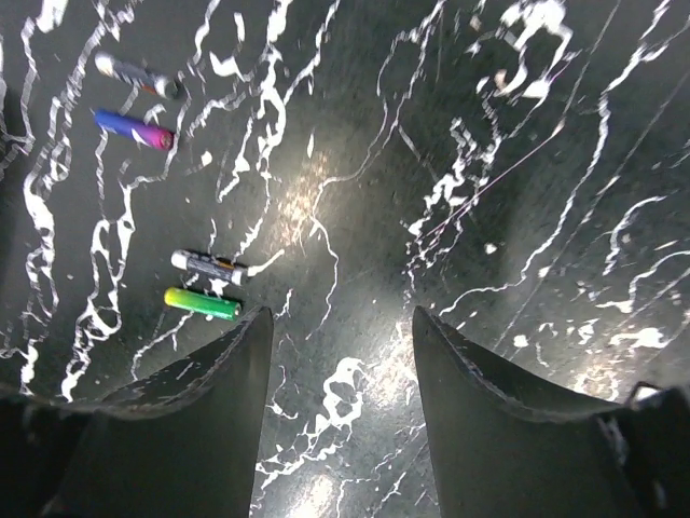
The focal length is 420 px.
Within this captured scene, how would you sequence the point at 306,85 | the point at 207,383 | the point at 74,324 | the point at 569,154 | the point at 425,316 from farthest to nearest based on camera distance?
the point at 74,324, the point at 306,85, the point at 569,154, the point at 425,316, the point at 207,383

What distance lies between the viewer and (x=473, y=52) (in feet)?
0.621

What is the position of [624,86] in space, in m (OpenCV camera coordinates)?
(0.118, -0.076, 0.179)

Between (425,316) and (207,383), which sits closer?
(207,383)

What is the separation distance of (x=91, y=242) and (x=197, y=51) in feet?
0.428

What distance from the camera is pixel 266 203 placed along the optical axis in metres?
0.225

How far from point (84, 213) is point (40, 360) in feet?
0.369

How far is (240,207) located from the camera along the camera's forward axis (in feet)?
0.750

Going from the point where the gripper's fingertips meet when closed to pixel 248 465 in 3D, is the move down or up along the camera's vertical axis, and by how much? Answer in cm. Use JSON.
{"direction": "down", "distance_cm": 3.4}

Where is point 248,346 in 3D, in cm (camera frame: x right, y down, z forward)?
(-2.6, 2.2, 11.0)

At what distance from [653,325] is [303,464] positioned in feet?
0.655

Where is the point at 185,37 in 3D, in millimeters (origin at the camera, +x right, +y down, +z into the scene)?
(-85, -118, 218)

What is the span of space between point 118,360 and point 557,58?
0.967ft

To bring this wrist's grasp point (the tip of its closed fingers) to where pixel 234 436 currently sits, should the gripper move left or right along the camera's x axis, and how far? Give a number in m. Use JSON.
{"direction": "left", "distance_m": 0.025}

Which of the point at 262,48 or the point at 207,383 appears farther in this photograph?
the point at 262,48

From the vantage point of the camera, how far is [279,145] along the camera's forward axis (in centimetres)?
21.7

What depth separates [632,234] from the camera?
188mm

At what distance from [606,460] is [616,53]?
0.192 meters

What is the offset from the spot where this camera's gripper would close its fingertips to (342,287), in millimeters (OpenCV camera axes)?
(-2, -7, 75)

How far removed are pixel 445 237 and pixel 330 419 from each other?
12.1cm

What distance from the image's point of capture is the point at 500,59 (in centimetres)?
18.7

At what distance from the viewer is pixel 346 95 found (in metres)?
0.205

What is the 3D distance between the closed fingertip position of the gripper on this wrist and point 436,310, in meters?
0.080

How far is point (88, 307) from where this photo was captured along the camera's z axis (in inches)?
10.41

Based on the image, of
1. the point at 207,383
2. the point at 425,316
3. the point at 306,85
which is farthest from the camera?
the point at 306,85

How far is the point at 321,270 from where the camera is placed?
0.225 meters
